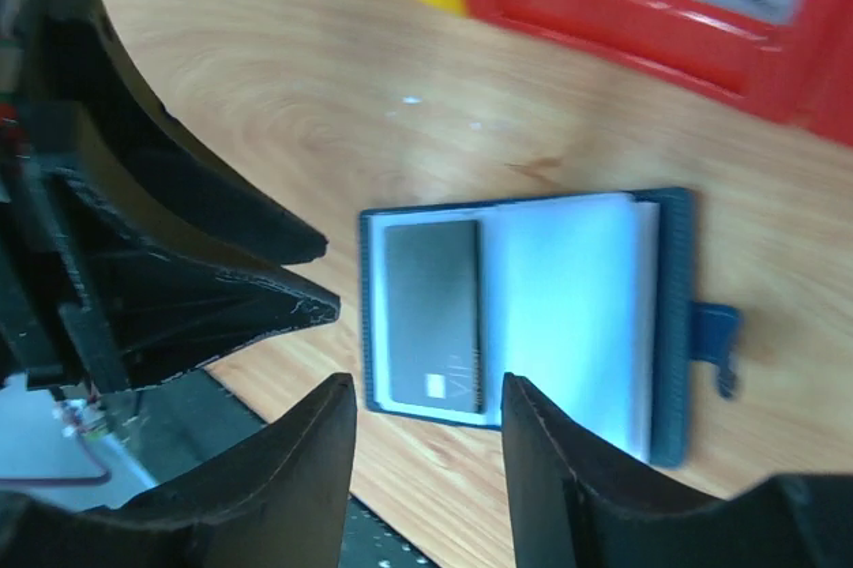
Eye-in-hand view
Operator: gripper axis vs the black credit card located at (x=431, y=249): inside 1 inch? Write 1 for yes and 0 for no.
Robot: 0
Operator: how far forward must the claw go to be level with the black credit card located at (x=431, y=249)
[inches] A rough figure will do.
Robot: 4
